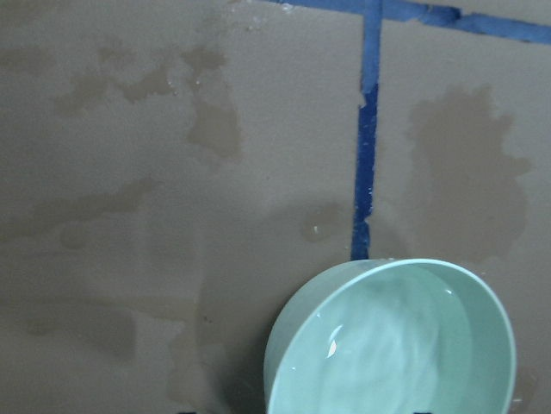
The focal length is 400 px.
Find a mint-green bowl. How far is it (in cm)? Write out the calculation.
Pixel: (377, 336)
Endpoints: (269, 336), (512, 336)
Apparent size = 512 - 269 = 243 px
Actual size ≈ 11.2 cm
Distance from the camera = focal length * actual size / apparent size = 400 * 11.2 / 243 = 18.4 cm
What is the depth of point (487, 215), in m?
0.225
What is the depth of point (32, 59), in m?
0.149
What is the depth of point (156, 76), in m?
0.163
